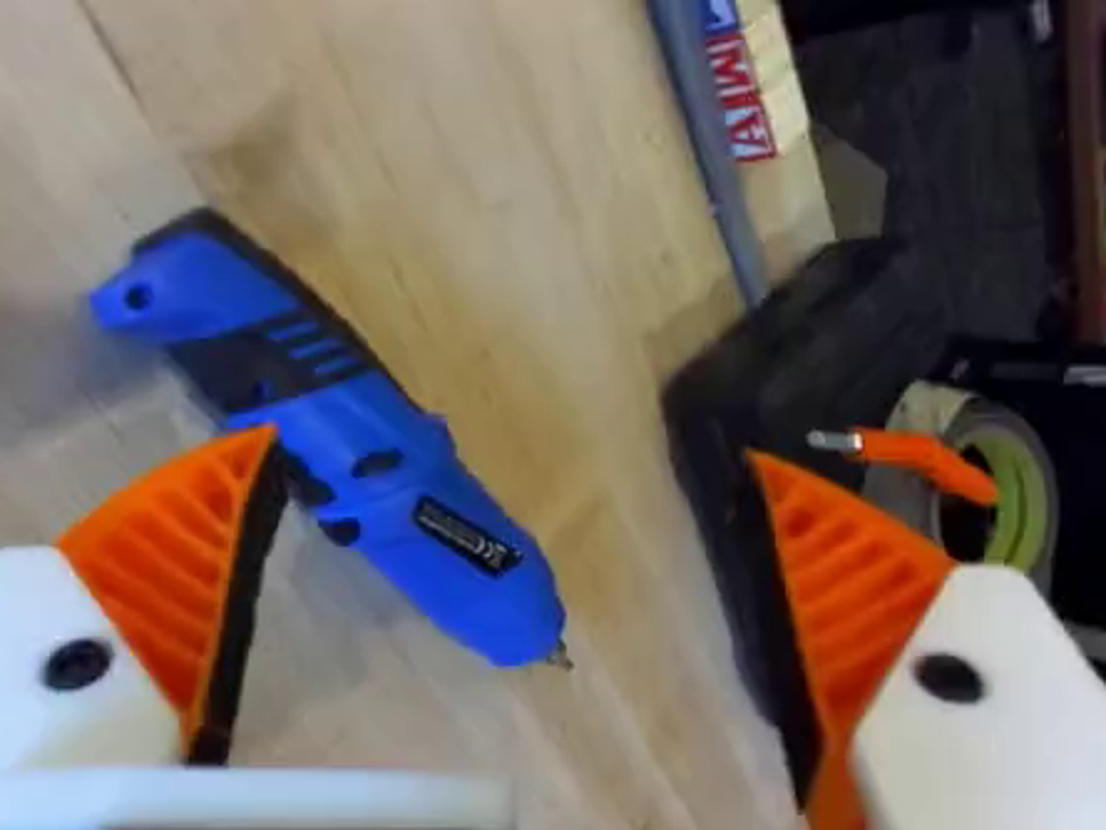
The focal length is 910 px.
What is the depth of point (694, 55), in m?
0.399
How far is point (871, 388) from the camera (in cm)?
43.2
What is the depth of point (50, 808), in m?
0.123
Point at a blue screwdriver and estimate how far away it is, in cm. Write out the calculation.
Location: (341, 448)
Endpoints: (303, 505), (404, 395)
Span in pixels = sqrt((404 - 303)^2 + (505 - 395)^2) = 149 px
Real span: about 4.6 cm
Distance = focal length * real span / span in pixels = 910 * 4.6 / 149 = 28.1 cm
